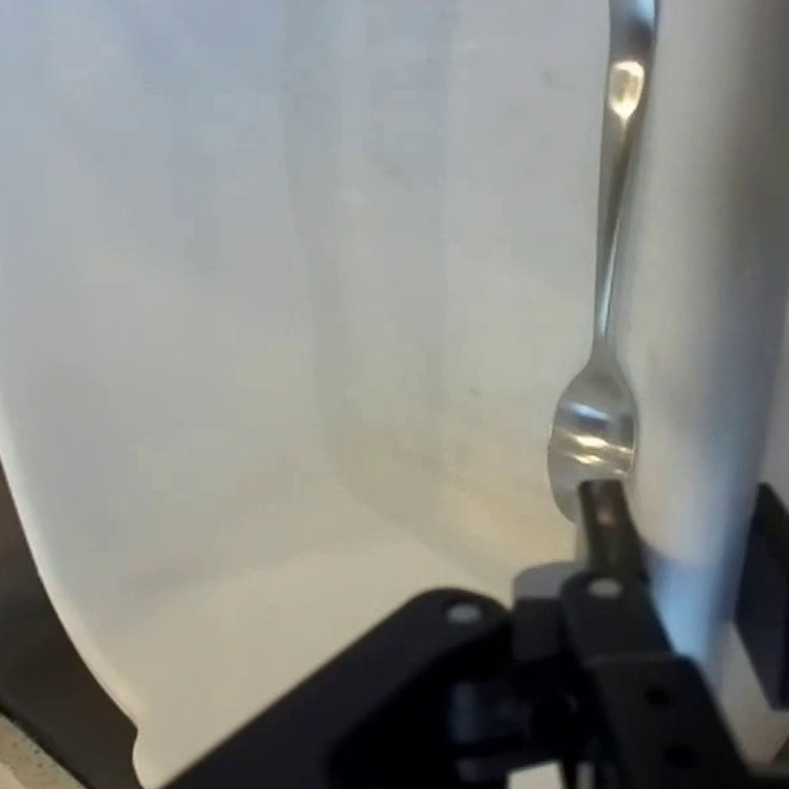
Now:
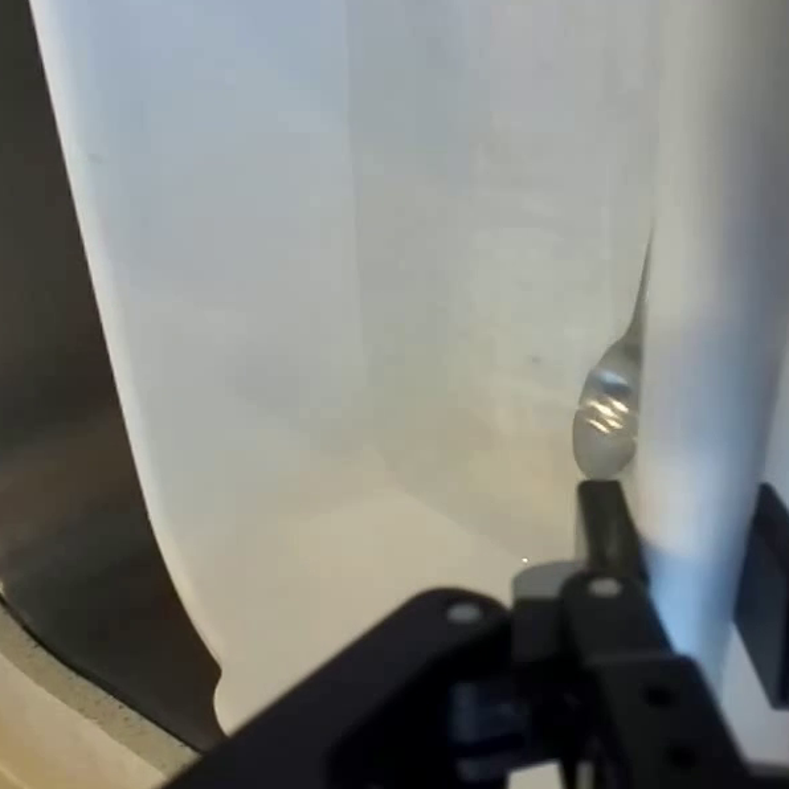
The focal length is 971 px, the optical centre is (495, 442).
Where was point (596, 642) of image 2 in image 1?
on the gripper
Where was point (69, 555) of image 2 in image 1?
[9, 586]
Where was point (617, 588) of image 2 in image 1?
on the gripper
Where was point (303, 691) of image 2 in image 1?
on the gripper
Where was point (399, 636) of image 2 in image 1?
on the gripper
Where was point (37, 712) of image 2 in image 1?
out of view
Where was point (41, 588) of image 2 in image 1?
out of view
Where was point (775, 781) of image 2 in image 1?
on the gripper
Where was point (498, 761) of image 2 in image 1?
on the gripper
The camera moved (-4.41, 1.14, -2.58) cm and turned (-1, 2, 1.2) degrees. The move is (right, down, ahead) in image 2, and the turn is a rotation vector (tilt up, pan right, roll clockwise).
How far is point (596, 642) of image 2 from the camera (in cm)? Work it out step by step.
In image 1: it moves with the camera, so can't triangulate
Depth: about 11.3 cm
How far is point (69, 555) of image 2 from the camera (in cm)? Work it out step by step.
In image 1: (9, 586)
Lens distortion: small
With the camera's turn undone = (9, 586) rotated by (1, -2, -1.2) degrees = (-30, 582)
Disparity in x = -30 - 69 = -99 px
Pixels from centre = -30 - 495 = -525 px
Depth = (focal length * move right - pixels from centre * move ahead) / disparity = (971 * (-4.41) - (-525) * (-2.58)) / (-99) = (-4282.11 - 1354.5) / (-99) = -5636.61 / (-99) = 56.9 cm
